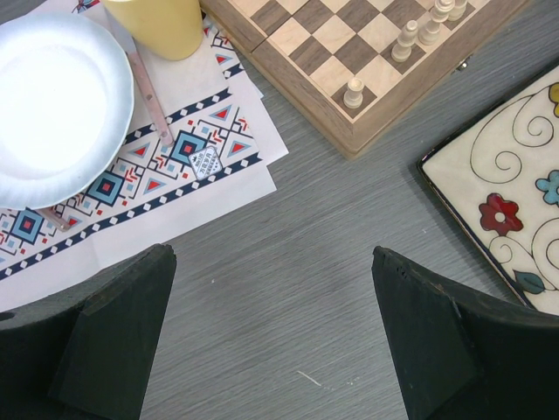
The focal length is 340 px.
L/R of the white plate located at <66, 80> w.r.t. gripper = left
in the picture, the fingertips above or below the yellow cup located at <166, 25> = below
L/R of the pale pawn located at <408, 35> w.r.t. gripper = right
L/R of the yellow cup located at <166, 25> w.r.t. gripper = left
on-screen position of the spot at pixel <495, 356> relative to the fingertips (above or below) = below
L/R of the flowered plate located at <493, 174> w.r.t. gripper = right
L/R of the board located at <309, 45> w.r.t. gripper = right
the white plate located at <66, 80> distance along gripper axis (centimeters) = 26.3
